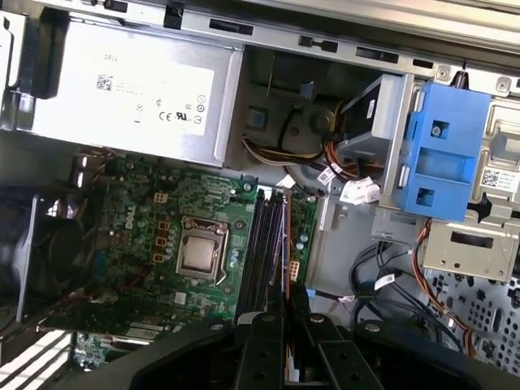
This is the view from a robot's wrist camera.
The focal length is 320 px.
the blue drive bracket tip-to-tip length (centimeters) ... 8
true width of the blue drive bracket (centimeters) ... 5
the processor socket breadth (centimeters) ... 5
